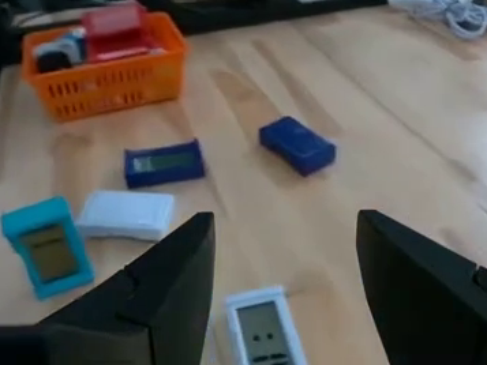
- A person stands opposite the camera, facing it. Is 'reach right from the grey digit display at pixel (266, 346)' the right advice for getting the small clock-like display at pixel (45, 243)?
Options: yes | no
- yes
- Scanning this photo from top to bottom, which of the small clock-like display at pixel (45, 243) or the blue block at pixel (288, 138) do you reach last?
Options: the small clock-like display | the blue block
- the small clock-like display
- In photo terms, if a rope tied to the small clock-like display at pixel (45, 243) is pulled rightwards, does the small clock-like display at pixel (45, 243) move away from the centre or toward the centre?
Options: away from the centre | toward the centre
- toward the centre
